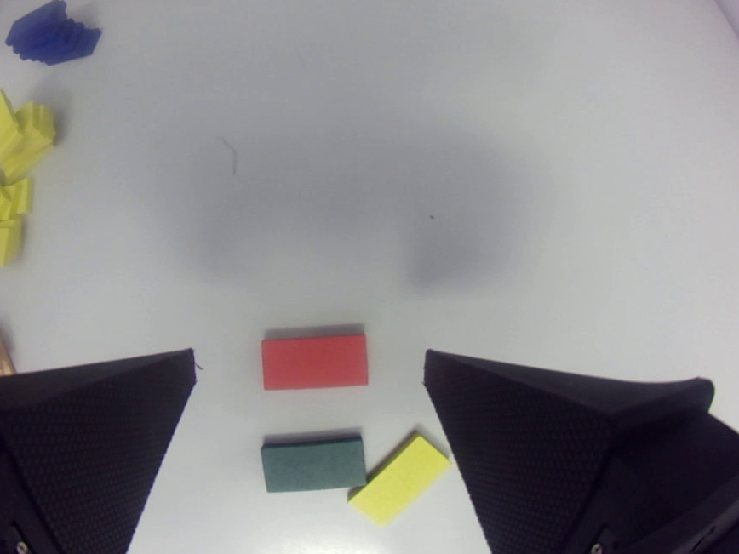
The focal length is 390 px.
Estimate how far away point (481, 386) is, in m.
0.08
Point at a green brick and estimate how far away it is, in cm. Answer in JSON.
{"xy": [314, 463], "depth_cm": 14.3}
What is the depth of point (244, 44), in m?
0.19
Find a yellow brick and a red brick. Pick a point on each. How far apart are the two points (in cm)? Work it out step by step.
Yellow brick: pixel (398, 479), depth ≈ 13.9 cm
Red brick: pixel (314, 360), depth ≈ 15.1 cm
Offset in the image plane ≈ 6.1 cm
Depth offset = 15.1 - 13.9 = 1.2 cm
Total distance = √(offset in the image plane² + depth offset²) = √(6.1² + 1.2²) = 6.2 cm
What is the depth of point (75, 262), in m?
0.17
